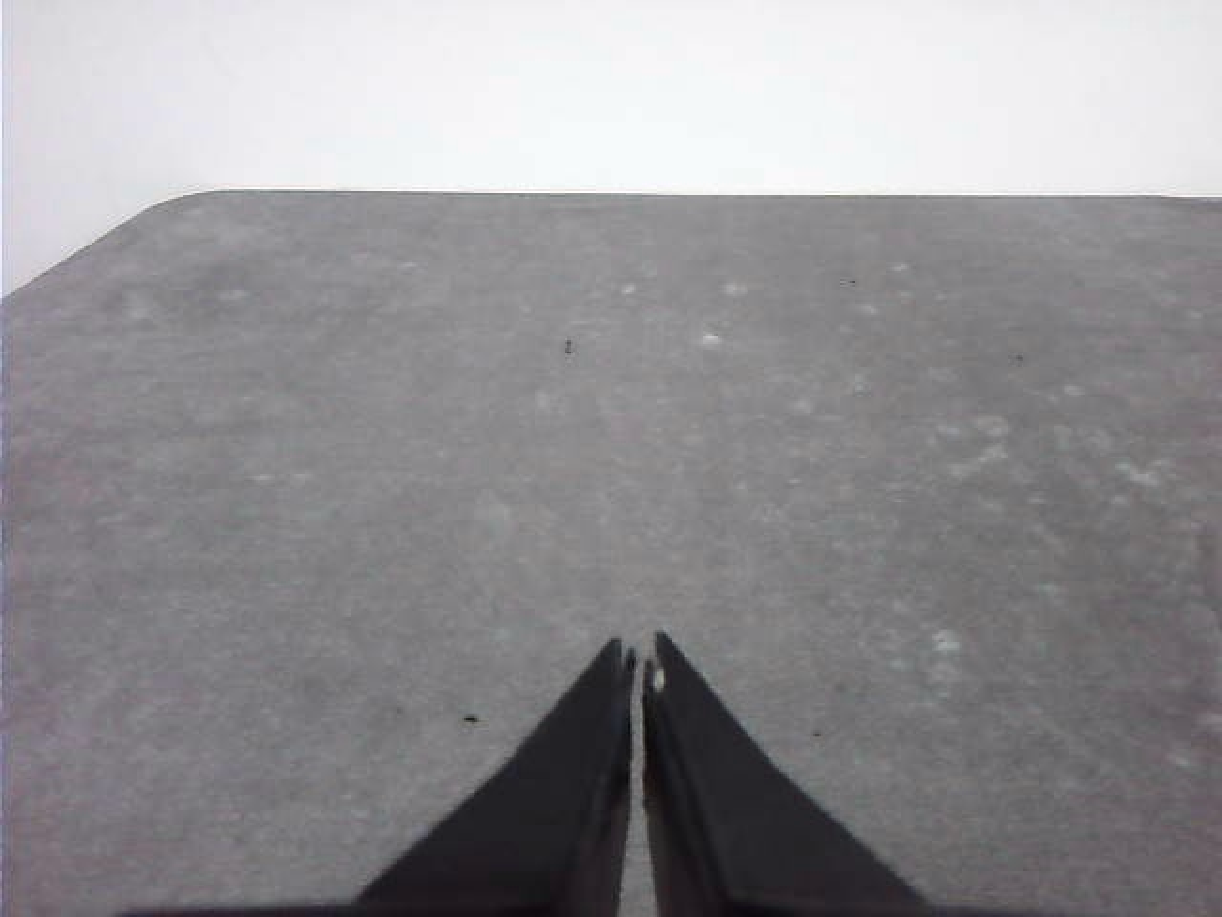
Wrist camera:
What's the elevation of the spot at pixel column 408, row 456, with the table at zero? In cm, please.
0.0
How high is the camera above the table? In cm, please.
20.5
